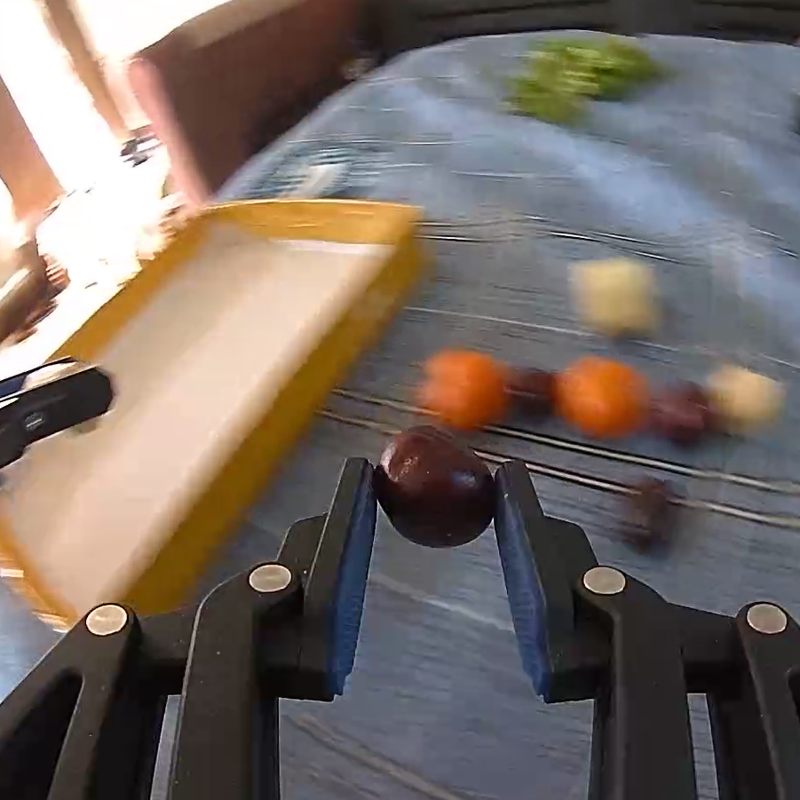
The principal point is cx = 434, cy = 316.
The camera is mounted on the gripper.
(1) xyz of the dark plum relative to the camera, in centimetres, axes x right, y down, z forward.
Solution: (0.2, 3.1, 10.9)
